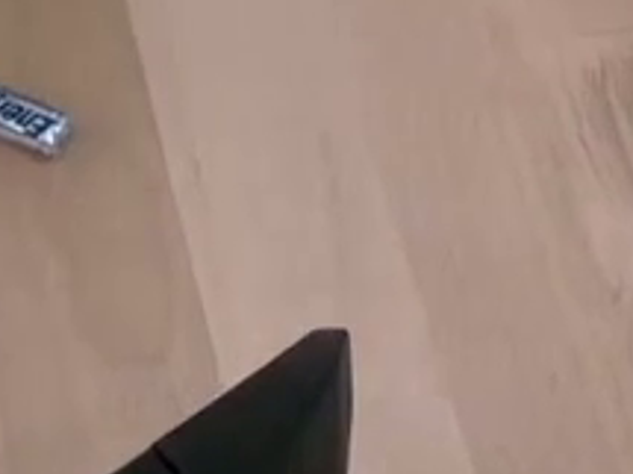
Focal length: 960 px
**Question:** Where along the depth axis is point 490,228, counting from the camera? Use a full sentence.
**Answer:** Looking through the camera, point 490,228 is about 22.2 cm away.

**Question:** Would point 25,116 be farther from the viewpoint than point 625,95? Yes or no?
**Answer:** no

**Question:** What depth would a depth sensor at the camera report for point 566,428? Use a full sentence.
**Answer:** Point 566,428 appears at a camera distance of 21.0 cm.

